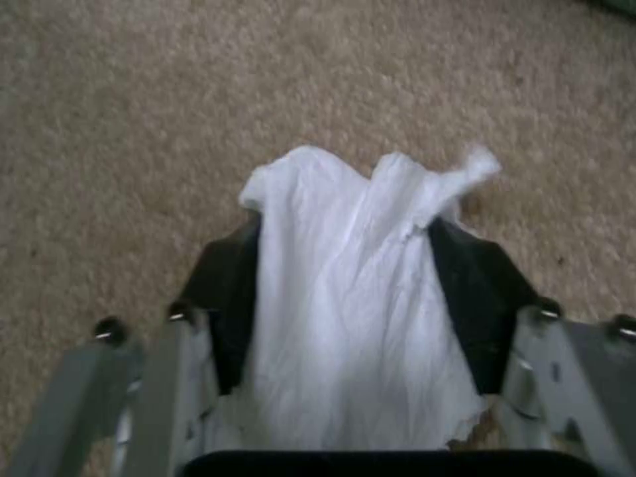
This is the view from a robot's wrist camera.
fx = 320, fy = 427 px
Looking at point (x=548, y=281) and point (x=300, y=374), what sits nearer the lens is point (x=300, y=374).
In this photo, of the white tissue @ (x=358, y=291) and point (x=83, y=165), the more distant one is point (x=83, y=165).
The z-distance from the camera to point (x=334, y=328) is 11.9 cm.
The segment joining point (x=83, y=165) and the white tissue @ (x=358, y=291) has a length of 13.5 cm.
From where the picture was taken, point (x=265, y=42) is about 16.7 cm away.
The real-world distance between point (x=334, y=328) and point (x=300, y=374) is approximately 1.7 cm.
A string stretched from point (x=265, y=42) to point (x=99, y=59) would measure 8.5 cm.
